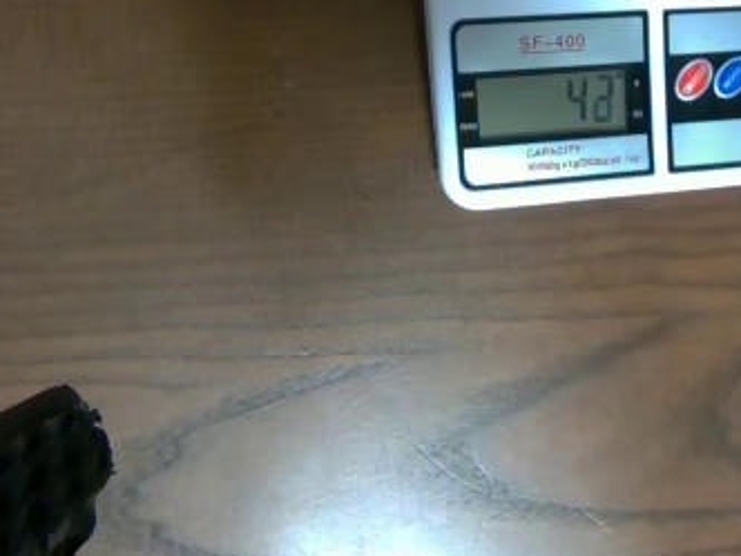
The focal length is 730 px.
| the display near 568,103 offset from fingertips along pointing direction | 15.9 centimetres |
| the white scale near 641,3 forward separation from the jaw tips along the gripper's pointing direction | 17.5 centimetres |
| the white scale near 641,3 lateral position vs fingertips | Right by 6.4 centimetres |
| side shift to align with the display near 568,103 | Right by 3.9 centimetres |
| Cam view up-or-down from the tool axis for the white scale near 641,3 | Up |
